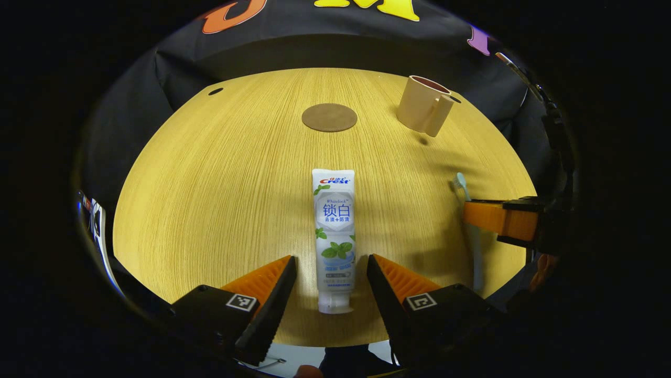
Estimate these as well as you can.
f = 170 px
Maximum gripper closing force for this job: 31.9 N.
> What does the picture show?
A wide-angle view over a wooden table holding a toothpaste tube, a round brown coaster, a mug and a toothbrush, with black and orange gripper fingers at the edges.
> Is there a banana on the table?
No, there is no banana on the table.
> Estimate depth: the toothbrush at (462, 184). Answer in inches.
6.3
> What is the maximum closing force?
The maximum closing force is 31.9 N.
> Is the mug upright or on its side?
The mug looks tipped over or upright depending on the lens tilt, but its open rim faces up, so it is upright.
